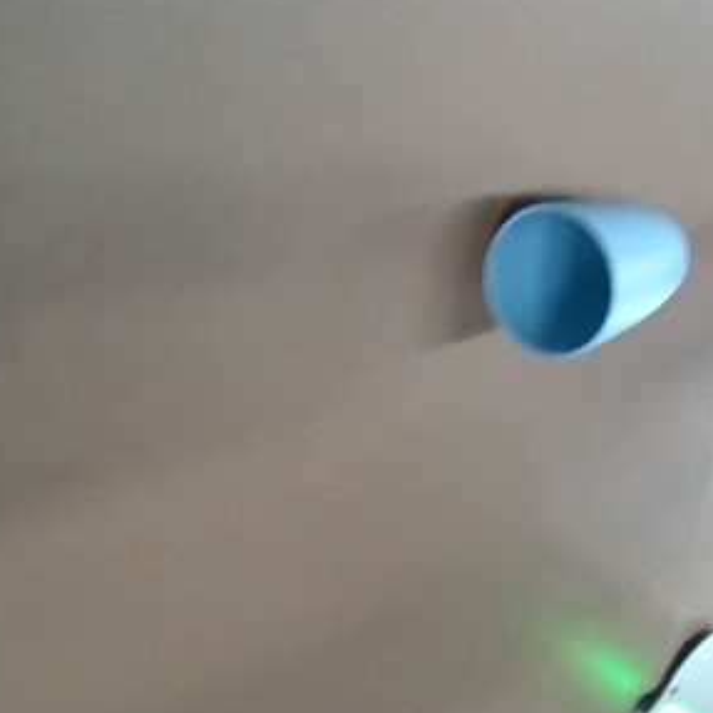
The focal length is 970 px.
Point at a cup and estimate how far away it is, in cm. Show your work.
Location: (572, 272)
Edges: (586, 202), (586, 351)
Apparent span = 351 - 202 = 149 px
Physical span ≈ 7.3 cm
Distance from the camera = focal length * physical span / apparent span = 970 * 7.3 / 149 = 47.5 cm
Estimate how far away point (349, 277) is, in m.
0.43
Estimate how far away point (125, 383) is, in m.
0.37
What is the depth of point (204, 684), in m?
0.48
